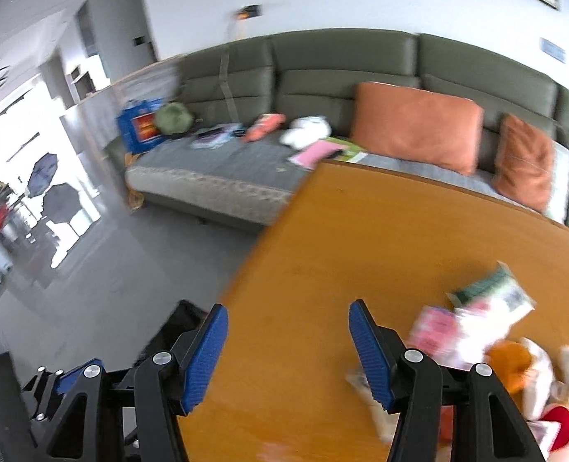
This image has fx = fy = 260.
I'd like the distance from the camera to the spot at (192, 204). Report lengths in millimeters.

1185 mm

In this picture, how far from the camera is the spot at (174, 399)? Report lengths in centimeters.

5.8 cm

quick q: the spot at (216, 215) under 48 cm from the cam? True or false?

false

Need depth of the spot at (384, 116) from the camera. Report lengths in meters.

0.911 m

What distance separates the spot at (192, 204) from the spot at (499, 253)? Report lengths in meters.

1.204 m

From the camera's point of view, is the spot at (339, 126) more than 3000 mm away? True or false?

false

